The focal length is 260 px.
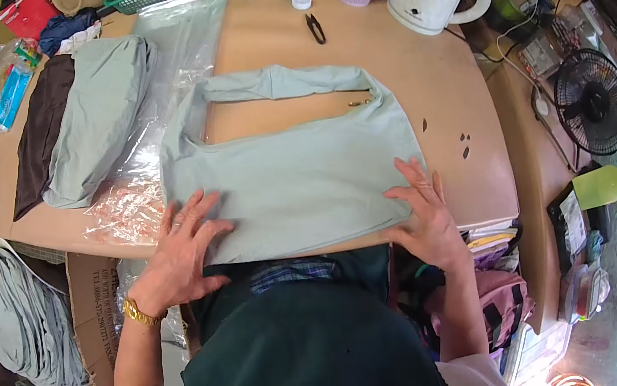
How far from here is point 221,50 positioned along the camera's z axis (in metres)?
0.412

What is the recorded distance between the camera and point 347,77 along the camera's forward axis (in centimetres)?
38.5

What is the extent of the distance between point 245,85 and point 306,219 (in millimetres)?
219

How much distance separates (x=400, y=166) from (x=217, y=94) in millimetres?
293

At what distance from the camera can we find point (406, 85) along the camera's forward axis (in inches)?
16.87

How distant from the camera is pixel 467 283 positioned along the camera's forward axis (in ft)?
0.958

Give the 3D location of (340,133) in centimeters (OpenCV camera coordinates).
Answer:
(4.9, -8.9, 38.3)

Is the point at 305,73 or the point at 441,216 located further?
the point at 305,73

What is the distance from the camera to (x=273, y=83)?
381 mm

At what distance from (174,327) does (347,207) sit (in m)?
0.678

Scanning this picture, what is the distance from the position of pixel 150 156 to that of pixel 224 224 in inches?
7.41

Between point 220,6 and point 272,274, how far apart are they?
546 millimetres

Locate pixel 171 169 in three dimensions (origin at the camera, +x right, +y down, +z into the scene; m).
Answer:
(-0.201, -0.034, 0.344)

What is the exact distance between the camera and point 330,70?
0.378 metres

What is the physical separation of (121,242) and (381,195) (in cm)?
41.4

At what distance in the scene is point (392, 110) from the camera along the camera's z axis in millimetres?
392

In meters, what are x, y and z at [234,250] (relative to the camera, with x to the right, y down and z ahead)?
(-0.097, 0.076, 0.329)

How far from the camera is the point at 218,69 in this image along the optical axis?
40.8cm

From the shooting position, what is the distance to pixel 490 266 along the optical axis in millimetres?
511
